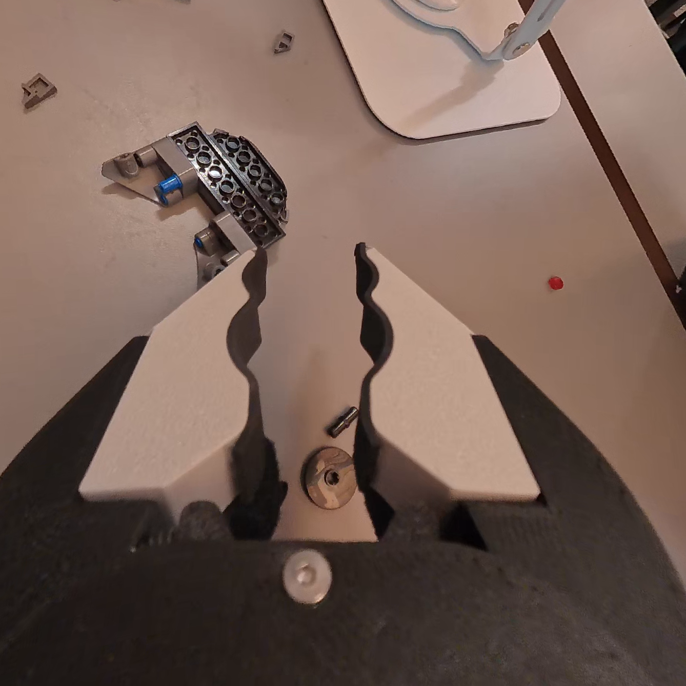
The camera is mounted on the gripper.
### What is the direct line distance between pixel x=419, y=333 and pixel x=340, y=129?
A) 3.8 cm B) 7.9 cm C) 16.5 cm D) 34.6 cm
C)

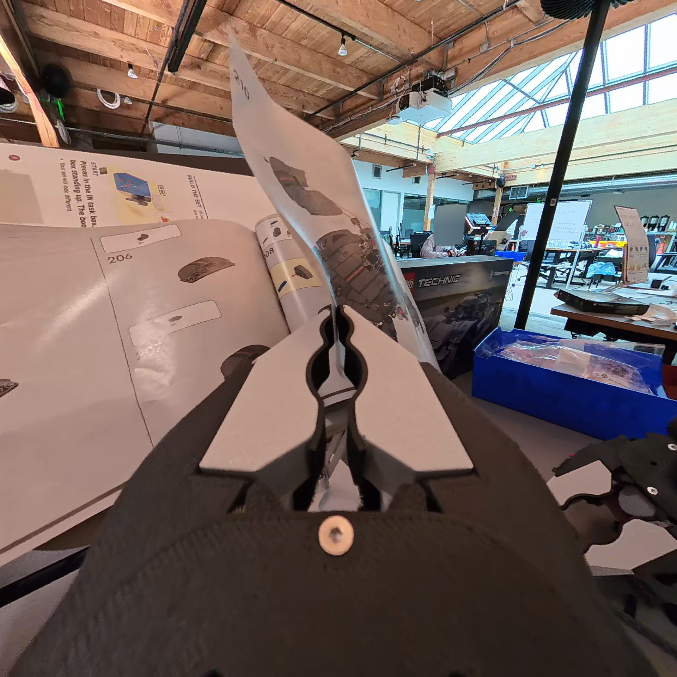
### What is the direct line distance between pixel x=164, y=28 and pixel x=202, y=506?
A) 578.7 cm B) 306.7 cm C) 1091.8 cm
A)

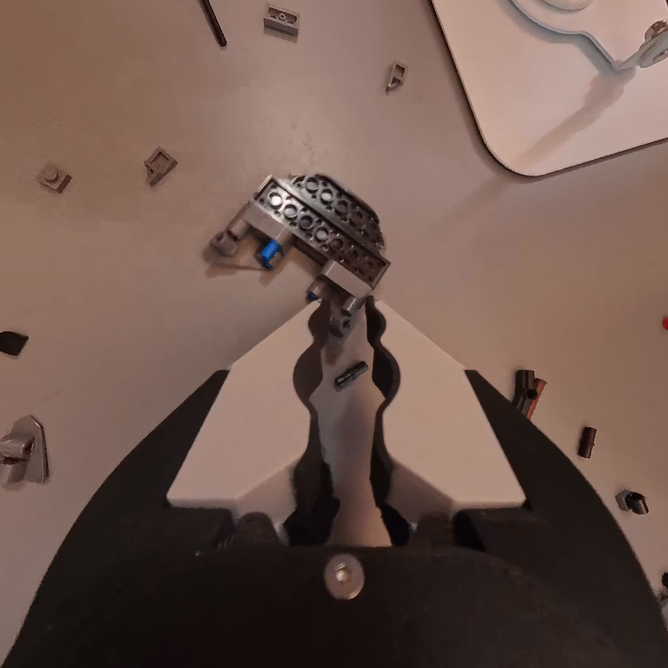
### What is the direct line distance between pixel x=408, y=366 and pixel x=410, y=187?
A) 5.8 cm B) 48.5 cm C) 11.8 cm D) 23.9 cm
C)

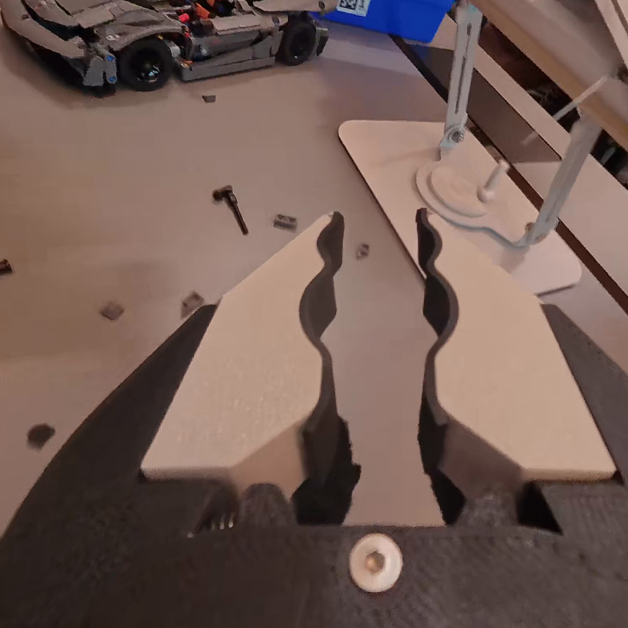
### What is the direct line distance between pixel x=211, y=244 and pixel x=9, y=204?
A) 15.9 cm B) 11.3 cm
B)

